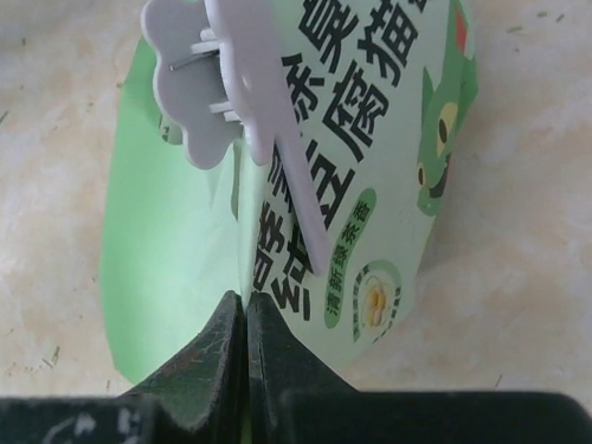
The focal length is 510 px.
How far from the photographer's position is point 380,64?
0.19 meters

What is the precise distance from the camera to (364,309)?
20.6 cm

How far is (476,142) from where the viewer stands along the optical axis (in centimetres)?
31.6

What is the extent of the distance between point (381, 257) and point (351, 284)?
0.93 inches

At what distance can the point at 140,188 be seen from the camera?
0.656 feet

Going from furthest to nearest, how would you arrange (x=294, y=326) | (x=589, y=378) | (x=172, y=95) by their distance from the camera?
(x=589, y=378)
(x=294, y=326)
(x=172, y=95)

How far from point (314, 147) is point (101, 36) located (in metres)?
0.30

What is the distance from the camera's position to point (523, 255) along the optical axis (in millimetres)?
298

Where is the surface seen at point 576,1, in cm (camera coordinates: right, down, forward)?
(16.9, -13.3, 32.0)

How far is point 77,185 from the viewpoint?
0.37 meters

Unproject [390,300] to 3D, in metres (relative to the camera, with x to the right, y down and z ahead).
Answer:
(0.040, 0.034, 0.225)

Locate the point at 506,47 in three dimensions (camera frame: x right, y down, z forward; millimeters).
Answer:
(128, -107, 323)

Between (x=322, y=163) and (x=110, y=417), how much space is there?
0.14m

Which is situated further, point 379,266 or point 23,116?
point 23,116

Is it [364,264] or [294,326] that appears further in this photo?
[364,264]

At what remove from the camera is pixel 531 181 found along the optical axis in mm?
305

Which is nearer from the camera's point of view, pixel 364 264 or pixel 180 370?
pixel 180 370

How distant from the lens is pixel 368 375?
301mm

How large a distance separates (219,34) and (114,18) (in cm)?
32.2

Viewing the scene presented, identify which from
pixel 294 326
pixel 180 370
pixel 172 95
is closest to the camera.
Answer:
pixel 180 370

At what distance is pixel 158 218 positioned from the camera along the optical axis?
0.19 metres

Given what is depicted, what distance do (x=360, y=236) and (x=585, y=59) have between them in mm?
214
